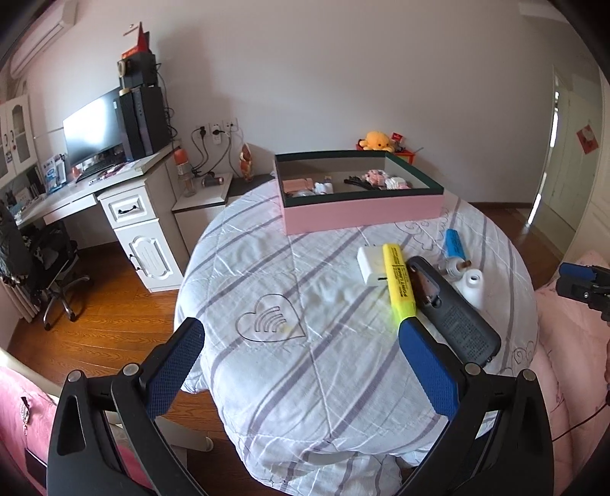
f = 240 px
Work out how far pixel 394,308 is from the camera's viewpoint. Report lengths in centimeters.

21.7

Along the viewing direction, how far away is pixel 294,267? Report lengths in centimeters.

29.3

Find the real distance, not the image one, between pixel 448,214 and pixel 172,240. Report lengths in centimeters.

116.2

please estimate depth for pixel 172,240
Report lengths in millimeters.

1072

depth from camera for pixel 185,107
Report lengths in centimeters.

108.2

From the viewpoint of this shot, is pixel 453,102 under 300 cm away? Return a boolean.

true

